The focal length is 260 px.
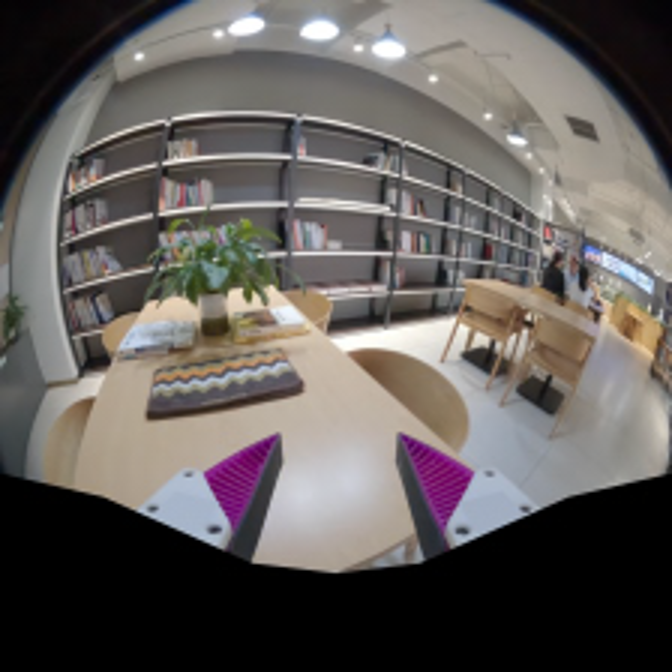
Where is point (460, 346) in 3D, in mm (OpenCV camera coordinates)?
(1281, 117, 2509)

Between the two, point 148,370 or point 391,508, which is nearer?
point 391,508

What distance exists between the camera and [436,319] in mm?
3144

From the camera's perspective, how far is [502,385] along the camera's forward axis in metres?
1.863

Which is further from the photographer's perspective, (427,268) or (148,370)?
(427,268)

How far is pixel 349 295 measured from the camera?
2.458 meters

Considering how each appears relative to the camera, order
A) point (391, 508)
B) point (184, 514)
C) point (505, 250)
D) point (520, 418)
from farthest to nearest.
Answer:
1. point (505, 250)
2. point (520, 418)
3. point (391, 508)
4. point (184, 514)

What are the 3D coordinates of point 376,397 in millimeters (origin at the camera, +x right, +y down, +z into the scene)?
(83, 130, 535)

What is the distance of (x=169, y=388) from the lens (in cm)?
47.6

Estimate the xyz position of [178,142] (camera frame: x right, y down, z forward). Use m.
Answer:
(-1.224, -1.491, 1.293)

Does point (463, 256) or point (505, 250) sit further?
point (505, 250)

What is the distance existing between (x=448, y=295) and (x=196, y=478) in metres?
3.861

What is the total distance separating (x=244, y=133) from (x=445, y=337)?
2.840 m

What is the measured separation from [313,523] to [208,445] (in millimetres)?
221

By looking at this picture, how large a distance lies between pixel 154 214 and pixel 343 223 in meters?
1.733

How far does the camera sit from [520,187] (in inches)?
136.12

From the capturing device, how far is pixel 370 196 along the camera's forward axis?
238.3 cm

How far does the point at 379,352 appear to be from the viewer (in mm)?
768

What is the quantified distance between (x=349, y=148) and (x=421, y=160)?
0.945 metres

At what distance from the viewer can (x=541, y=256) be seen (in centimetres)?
412.5

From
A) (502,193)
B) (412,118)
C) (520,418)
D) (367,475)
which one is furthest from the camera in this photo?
(502,193)

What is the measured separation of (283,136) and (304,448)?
2417 mm

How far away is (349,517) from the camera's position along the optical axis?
286 millimetres
